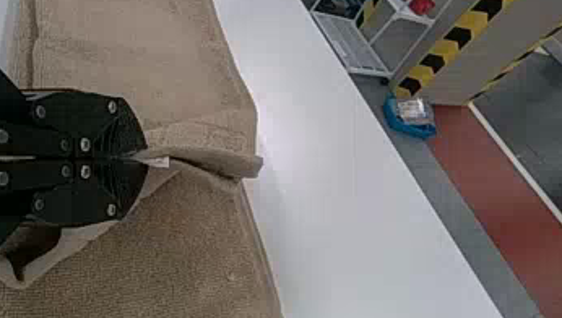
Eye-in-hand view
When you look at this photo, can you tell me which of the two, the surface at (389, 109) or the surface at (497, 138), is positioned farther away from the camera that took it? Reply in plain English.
My answer is the surface at (497, 138).
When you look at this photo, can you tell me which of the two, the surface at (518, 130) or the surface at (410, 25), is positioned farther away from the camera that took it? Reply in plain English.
My answer is the surface at (518, 130).
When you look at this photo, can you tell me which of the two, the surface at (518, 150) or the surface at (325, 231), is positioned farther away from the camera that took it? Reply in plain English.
My answer is the surface at (518, 150).
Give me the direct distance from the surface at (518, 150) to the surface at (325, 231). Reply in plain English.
About 2.99 meters apart.
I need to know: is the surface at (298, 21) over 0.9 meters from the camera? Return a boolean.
false
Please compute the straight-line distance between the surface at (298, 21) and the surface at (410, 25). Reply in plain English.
About 1.92 meters.
